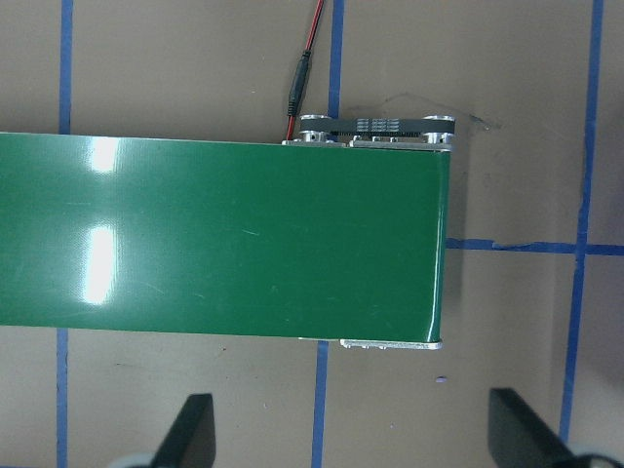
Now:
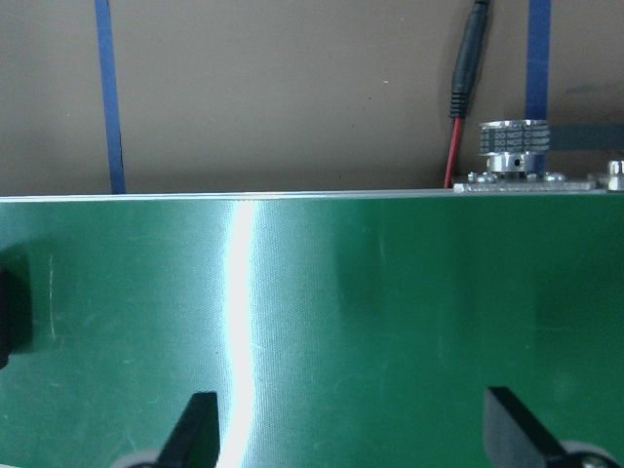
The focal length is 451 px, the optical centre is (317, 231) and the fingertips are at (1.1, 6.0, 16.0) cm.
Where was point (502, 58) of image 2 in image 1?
[316, 87]
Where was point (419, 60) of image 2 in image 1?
[271, 82]
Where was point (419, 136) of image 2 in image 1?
[270, 124]
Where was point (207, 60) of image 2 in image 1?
[139, 65]
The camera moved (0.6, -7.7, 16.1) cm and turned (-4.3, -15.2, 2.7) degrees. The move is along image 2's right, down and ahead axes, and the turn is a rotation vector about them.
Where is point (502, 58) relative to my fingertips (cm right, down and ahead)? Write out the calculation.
In image 1: (316, 87)
Lens distortion: small
Without the rotation = (316, 87) rotated by (4.3, 15.2, -2.7) degrees = (432, 40)
Parallax in x = 432 - 502 = -70 px
Pixels from centre = 432 - 317 = 115 px
Depth = (focal length · move right - pixels from centre · move ahead) / parallax = (451 · 0.6 - 115 · 16.1) / (-70) = (270.6 - 1851.5) / (-70) = -1580.9 / (-70) = 22.6 cm
Right of the camera = (x - centre x) · depth / focal length = (502 - 317) · 22.6 / 451 = 9.3 cm
Down from the camera = (y - centre y) · depth / focal length = (58 - 231) · 22.6 / 451 = -8.7 cm
From the fingertips = (right, down, depth) - fingertips = (9.3, -8.7, 22.6) - (1.1, 6.0, 16.0) = (8.2, -14.7, 6.6) cm
Between the fingers? no
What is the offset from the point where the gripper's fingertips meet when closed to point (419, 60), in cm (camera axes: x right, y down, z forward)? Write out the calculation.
In image 1: (271, 82)
Lens distortion: small
Without the rotation = (271, 82) rotated by (4.3, 15.2, -2.7) degrees = (384, 42)
Parallax in x = 384 - 419 = -35 px
Pixels from centre = 384 - 317 = 67 px
Depth = (focal length · move right - pixels from centre · move ahead) / parallax = (451 · 0.6 - 67 · 16.1) / (-35) = (270.6 - 1078.7) / (-35) = -808.1 / (-35) = 23.1 cm
Right of the camera = (x - centre x) · depth / focal length = (419 - 317) · 23.1 / 451 = 5.2 cm
Down from the camera = (y - centre y) · depth / focal length = (60 - 231) · 23.1 / 451 = -8.8 cm
From the fingertips = (right, down, depth) - fingertips = (5.2, -8.8, 23.1) - (1.1, 6.0, 16.0) = (4.1, -14.8, 7.1) cm
Between the fingers? no
